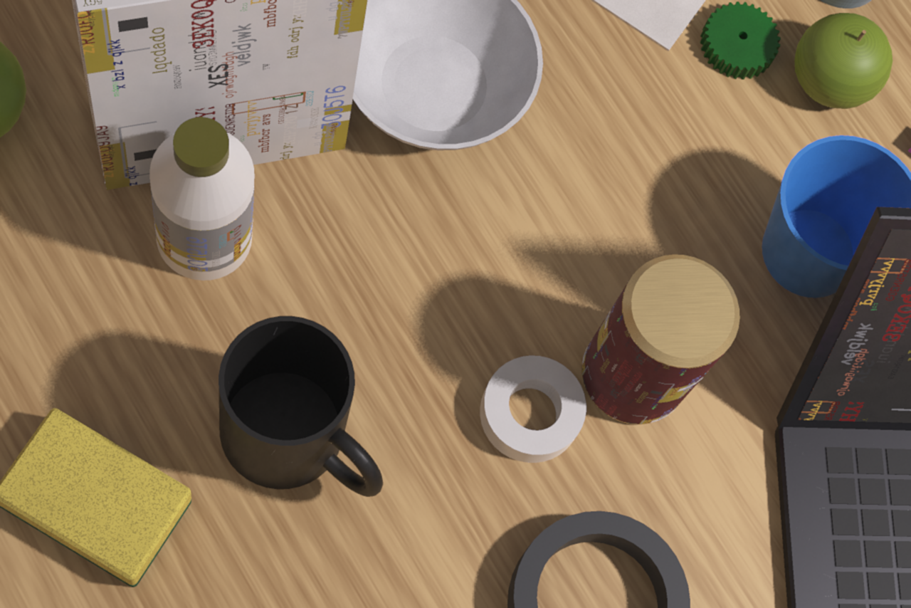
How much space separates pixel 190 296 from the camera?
3.341 ft

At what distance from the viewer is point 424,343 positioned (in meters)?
1.027

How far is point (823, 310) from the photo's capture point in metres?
1.068

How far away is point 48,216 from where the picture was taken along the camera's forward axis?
1024 mm

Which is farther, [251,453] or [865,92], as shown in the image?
[865,92]

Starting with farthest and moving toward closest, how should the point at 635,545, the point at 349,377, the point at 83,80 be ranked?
the point at 83,80 → the point at 635,545 → the point at 349,377

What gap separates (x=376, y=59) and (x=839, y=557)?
0.422 metres

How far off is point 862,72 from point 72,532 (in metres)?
0.561

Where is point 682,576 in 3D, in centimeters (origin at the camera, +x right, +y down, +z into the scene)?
(13.1, 15.7, 97.3)

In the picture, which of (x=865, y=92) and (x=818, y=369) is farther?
(x=865, y=92)

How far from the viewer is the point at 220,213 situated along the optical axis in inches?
36.84

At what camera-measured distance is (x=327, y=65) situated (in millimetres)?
950

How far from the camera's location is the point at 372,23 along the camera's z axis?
1072 mm

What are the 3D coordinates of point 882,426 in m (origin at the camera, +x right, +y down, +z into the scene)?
(0.260, 0.075, 1.030)

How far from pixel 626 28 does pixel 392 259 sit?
0.231 m

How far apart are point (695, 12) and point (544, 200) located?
17.6cm

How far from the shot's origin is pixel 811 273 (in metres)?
1.018
